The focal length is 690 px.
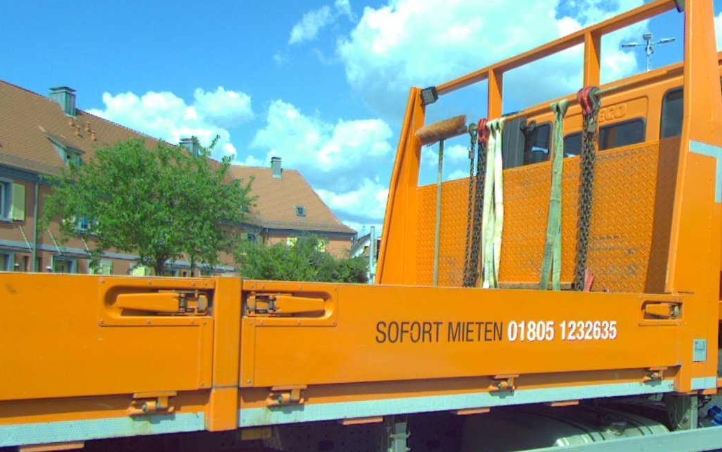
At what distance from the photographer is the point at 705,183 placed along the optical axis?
10.9 ft

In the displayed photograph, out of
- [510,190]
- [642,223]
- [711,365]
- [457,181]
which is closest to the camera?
[711,365]

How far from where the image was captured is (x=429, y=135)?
204 inches

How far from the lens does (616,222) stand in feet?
12.1

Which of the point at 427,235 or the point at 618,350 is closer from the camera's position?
the point at 618,350

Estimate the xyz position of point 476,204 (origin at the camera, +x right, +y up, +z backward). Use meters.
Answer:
(0.77, 0.13, -4.59)

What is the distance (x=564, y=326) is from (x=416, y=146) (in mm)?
2807

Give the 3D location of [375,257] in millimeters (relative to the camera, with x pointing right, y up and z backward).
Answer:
(112, -231, -5164)

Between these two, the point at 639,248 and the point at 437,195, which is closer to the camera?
the point at 639,248

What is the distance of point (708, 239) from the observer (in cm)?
379

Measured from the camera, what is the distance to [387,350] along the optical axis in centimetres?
222

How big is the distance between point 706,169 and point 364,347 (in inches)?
82.5

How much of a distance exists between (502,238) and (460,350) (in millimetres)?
2190

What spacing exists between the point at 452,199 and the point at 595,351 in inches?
89.6

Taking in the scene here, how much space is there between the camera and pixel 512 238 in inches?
172

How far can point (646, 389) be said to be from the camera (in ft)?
9.97

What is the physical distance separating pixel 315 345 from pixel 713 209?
2.74m

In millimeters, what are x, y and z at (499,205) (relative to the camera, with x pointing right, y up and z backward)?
(898, 119, -4473)

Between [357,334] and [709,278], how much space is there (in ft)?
8.61

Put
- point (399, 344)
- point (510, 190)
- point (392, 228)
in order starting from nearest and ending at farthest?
1. point (399, 344)
2. point (510, 190)
3. point (392, 228)

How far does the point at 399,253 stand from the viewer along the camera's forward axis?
17.3 ft

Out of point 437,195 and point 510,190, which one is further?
point 437,195

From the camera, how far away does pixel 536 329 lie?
256 centimetres
